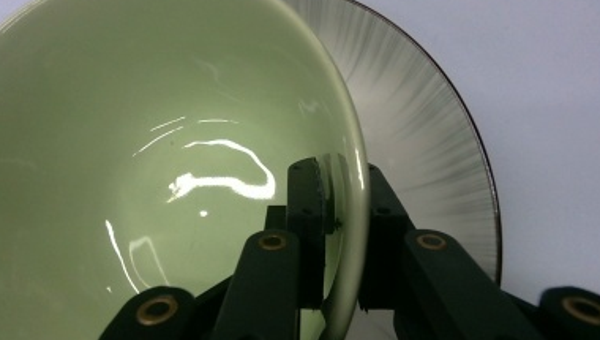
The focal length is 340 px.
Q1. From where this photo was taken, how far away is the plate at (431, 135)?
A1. ~4.4 in

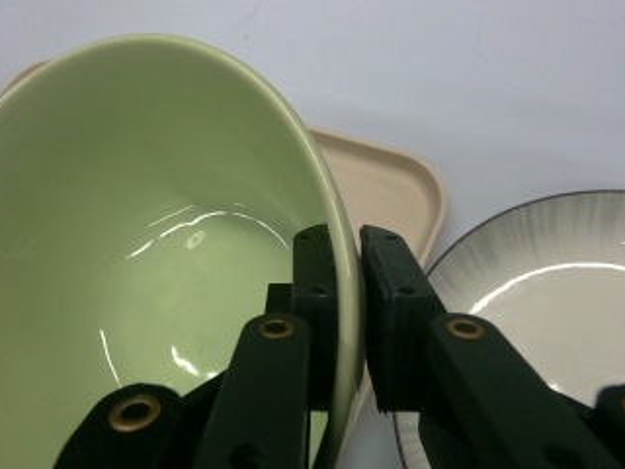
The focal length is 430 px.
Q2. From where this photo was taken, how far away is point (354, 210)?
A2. ~9.3 in

